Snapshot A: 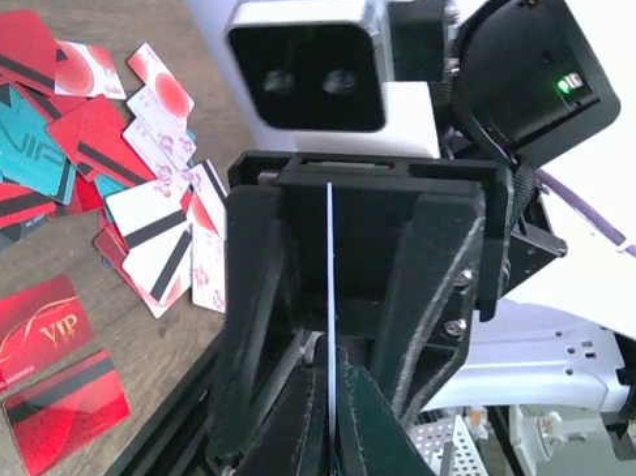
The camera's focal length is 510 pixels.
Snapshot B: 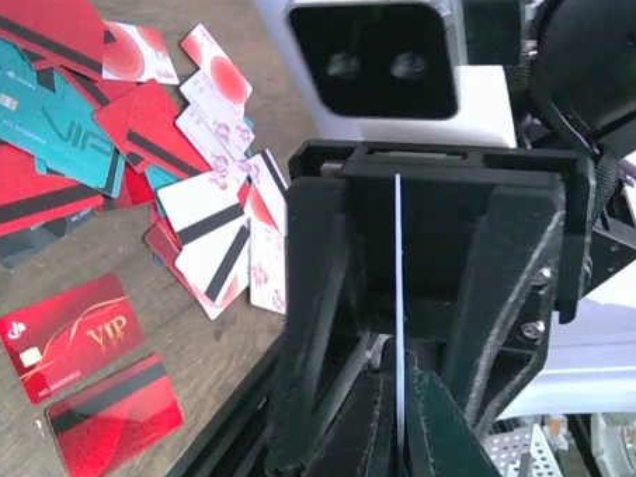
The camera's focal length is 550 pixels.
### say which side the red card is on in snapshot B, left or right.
Left

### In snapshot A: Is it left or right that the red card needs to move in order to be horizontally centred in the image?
Right

